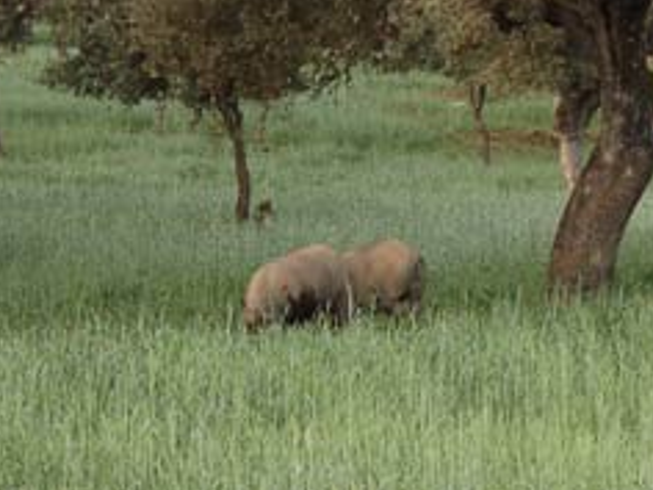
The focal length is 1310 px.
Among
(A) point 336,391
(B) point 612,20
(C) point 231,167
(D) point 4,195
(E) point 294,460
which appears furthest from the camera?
(C) point 231,167

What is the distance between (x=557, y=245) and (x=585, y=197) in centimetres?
66

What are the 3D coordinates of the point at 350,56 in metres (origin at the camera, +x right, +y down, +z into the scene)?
(0.31, -2.44, 16.98)

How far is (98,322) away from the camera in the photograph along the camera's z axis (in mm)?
12833

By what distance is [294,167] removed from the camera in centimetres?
4037

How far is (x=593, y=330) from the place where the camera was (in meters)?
11.4

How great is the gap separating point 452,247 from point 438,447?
1307 centimetres

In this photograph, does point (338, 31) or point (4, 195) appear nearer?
point (338, 31)

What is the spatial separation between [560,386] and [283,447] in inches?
97.7

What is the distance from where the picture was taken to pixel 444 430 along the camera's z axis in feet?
27.8

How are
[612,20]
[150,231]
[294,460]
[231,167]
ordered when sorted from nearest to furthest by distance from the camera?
[294,460] → [612,20] → [150,231] → [231,167]

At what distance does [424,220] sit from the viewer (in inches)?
1009

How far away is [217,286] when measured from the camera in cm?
1659

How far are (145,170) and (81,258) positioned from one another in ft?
66.0

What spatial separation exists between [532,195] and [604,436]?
1022 inches

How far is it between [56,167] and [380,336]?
27416 mm

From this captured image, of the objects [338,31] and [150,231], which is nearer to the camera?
[338,31]

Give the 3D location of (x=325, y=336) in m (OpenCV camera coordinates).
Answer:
(-0.01, 0.82, 11.88)

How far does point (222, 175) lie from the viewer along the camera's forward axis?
126 feet

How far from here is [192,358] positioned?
10890mm

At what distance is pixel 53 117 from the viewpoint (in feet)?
162

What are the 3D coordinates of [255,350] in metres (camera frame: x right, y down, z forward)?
(-0.59, 0.89, 11.13)

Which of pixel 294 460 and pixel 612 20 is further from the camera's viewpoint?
pixel 612 20
